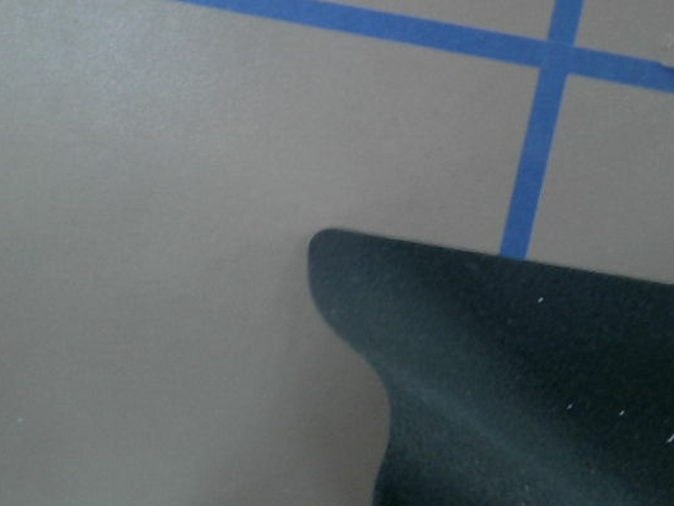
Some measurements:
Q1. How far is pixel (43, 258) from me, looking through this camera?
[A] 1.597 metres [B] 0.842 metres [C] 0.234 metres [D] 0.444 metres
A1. C

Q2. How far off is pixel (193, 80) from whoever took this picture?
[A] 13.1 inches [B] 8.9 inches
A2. B

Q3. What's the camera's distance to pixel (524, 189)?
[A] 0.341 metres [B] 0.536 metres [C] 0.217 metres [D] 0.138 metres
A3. C

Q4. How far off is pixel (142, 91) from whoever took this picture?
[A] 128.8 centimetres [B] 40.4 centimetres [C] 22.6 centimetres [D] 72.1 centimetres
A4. C

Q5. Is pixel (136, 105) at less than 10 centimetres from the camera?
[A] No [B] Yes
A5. A

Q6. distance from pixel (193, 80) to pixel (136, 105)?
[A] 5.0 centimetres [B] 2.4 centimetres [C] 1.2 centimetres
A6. B

